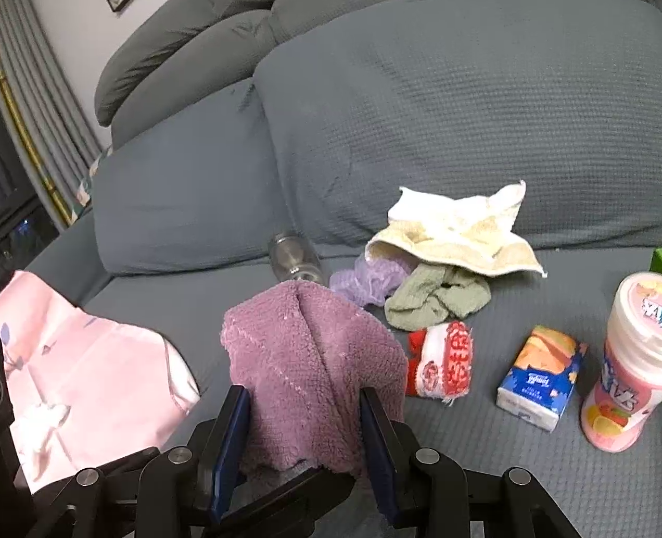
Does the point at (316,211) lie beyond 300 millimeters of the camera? yes
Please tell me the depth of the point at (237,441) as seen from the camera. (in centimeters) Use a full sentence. The estimated depth of the point at (237,441) from the camera is 8.4 centimeters.
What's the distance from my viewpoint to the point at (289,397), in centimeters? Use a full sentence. The distance between the lens and the point at (289,397) is 9.6 centimeters.
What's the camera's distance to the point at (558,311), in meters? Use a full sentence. The distance from the camera to the point at (558,311) is 0.248 meters.
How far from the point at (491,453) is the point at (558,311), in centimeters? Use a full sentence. The direct distance between the point at (558,311) and the point at (491,453) works out to 15.6 centimeters.
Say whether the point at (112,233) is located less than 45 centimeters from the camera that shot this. no
